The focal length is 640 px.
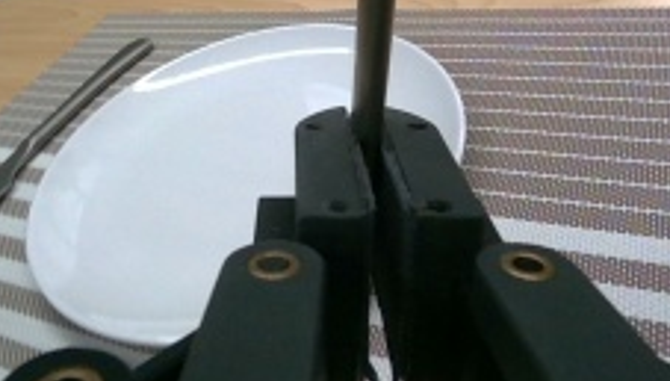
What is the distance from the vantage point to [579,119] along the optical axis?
0.274 meters

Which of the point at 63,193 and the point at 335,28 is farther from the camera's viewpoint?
the point at 335,28

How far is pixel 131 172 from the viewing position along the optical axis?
31.3 cm

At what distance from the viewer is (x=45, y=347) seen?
253 millimetres

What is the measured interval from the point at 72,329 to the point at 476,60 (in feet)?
0.733

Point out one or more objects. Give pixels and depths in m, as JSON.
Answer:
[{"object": "white plate", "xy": [187, 187], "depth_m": 0.296}]

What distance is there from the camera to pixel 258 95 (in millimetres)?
334

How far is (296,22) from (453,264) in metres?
0.341

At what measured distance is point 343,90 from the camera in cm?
31.9

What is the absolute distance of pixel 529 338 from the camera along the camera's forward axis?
0.062 meters

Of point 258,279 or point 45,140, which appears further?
point 45,140

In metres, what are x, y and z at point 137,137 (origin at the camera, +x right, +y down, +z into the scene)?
(-0.104, -0.028, 0.329)

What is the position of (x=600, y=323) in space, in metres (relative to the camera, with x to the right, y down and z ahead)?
(0.025, 0.013, 0.064)

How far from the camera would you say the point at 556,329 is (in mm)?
63

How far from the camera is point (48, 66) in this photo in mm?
436

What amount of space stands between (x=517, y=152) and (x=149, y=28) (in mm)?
287

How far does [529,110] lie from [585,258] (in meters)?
0.083
